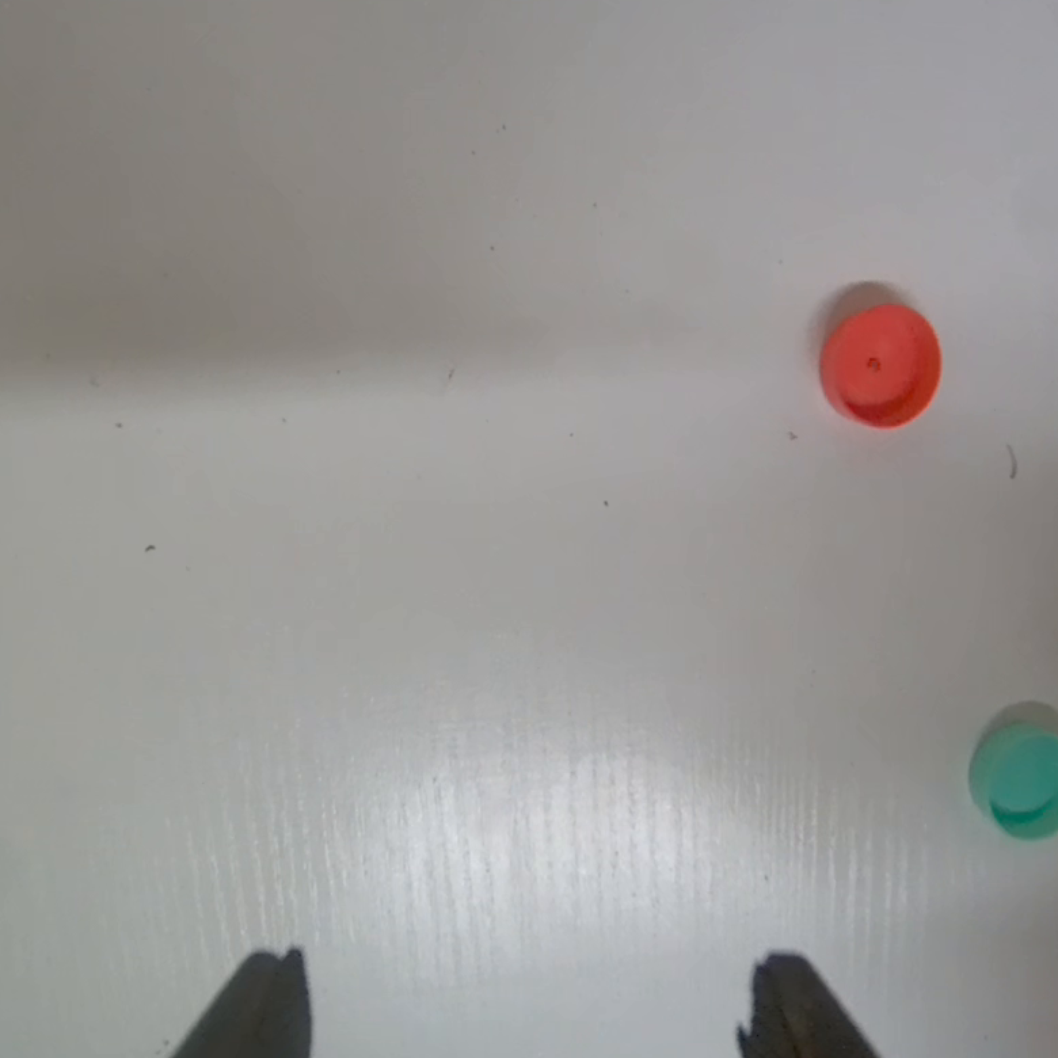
The width across the small red cap near column 880, row 350 works out to 3 cm.
The distance from the camera to the small red cap near column 880, row 350 is 21 cm.
